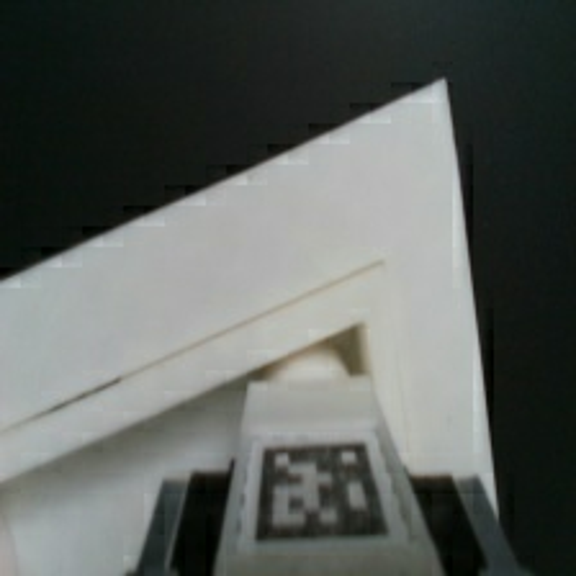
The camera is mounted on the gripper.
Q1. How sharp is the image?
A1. The image is soft and somewhat blurry, with visible compression marks along some edges.

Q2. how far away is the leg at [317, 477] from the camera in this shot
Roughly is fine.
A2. From the lens, the leg at [317, 477] is about 6 centimetres away.

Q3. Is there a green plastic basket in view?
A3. No, there isn't one.

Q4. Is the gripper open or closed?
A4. It appears closed around a white piece, with a dark finger on each side.

